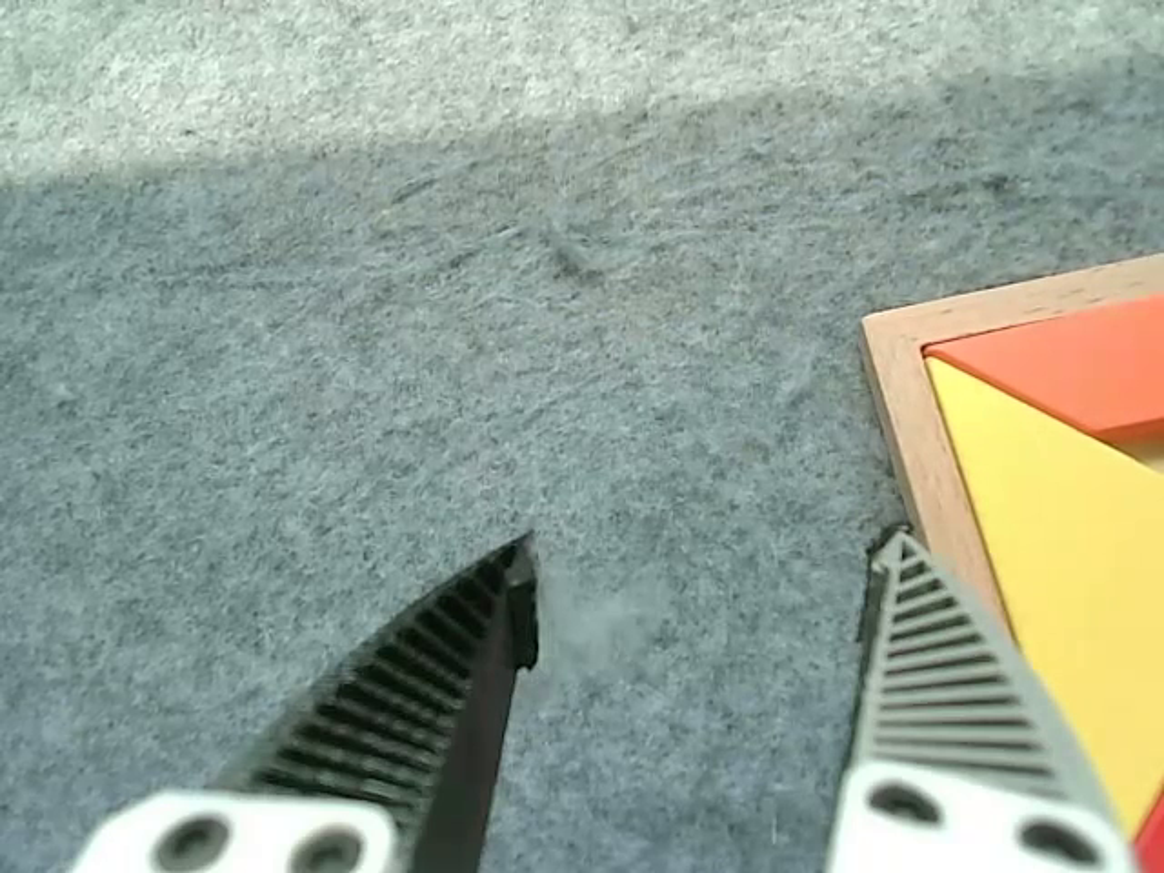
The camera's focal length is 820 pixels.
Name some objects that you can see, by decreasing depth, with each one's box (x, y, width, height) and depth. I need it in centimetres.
1. red puzzle block: [926, 295, 238, 147], 15.9 cm
2. wooden puzzle tray: [862, 255, 302, 603], 15.8 cm
3. yellow triangle block: [928, 358, 236, 477], 15.1 cm

